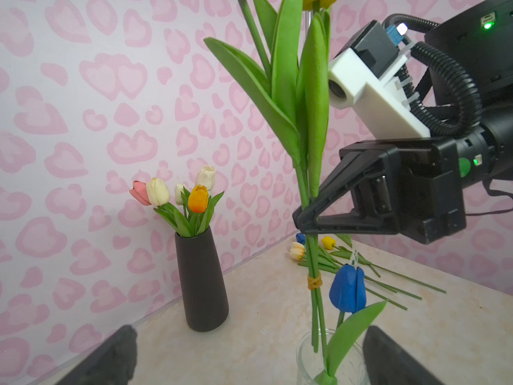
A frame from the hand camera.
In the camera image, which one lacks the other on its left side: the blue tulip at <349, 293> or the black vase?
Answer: the black vase
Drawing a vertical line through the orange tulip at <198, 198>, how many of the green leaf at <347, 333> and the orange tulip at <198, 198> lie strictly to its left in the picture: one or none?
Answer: none
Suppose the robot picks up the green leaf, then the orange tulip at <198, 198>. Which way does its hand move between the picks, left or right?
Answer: left
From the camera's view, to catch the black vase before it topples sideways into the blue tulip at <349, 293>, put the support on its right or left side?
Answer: right
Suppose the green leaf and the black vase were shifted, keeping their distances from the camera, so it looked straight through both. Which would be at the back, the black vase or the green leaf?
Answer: the black vase
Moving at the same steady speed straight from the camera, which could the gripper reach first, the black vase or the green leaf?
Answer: the green leaf
